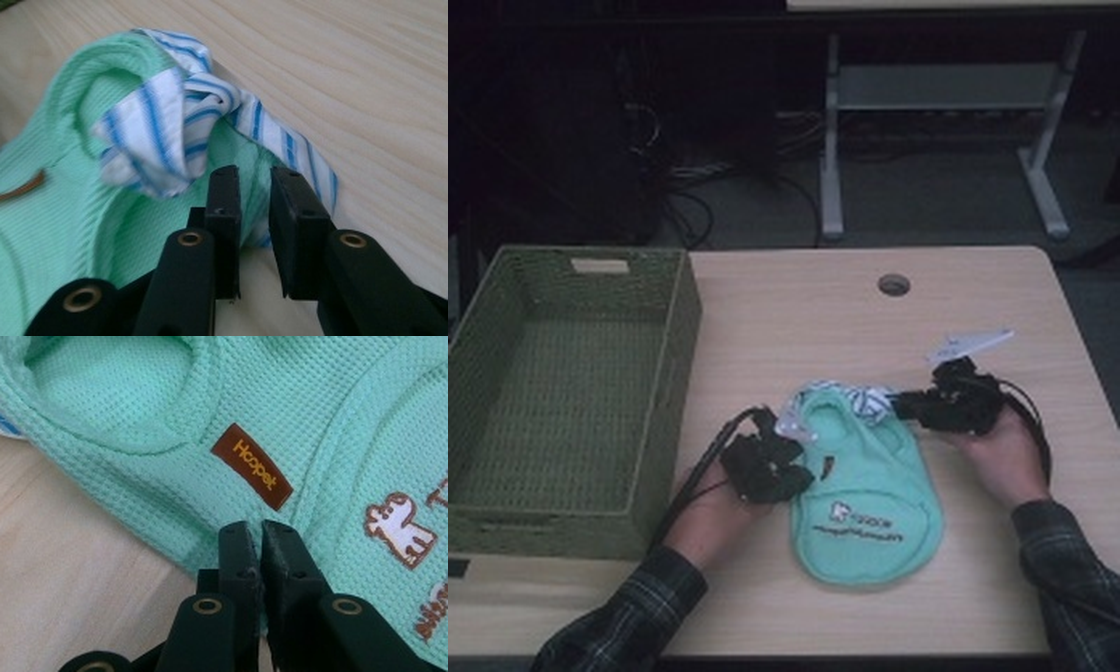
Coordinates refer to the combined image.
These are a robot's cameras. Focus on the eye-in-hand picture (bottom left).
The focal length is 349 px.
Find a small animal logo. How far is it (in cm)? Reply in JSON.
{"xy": [398, 529], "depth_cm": 10.1}
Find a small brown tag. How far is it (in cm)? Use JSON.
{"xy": [252, 464], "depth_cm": 10.3}
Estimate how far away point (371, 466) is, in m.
0.107
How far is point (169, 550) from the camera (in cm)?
9.7
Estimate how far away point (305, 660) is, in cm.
7.6
